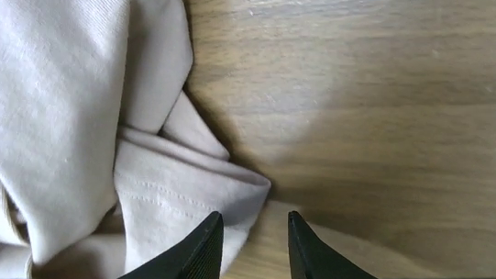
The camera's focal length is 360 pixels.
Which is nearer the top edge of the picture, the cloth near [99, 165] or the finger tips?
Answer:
The cloth near [99, 165].
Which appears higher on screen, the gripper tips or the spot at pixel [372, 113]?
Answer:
The spot at pixel [372, 113].
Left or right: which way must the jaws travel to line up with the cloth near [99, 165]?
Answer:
Left.
